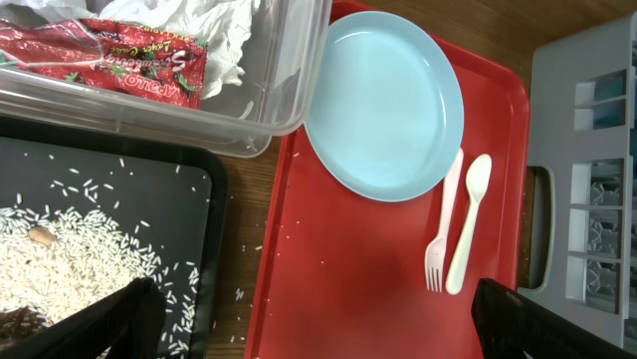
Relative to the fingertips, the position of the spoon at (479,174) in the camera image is higher.
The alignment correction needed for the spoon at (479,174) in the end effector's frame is 18.0cm to the right and 8.0cm down.
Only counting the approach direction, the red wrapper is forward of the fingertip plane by 16.3cm.
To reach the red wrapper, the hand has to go left.
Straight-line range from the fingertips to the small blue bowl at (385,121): 26.1cm.
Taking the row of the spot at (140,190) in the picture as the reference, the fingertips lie below it.
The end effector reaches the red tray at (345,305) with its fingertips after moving 2.6cm to the right, 16.9cm down and 15.2cm forward.
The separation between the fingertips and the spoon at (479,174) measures 32.5cm.
